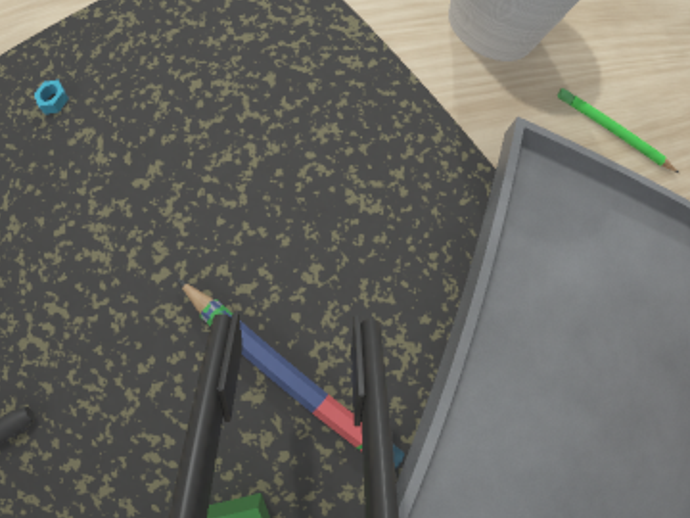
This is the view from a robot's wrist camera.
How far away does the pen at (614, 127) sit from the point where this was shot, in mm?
259

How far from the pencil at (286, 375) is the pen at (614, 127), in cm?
23.3

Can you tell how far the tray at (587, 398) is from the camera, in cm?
21.3

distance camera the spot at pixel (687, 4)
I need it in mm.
322

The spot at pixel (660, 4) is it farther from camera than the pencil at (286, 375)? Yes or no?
Yes

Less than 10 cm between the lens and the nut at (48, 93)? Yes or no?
No

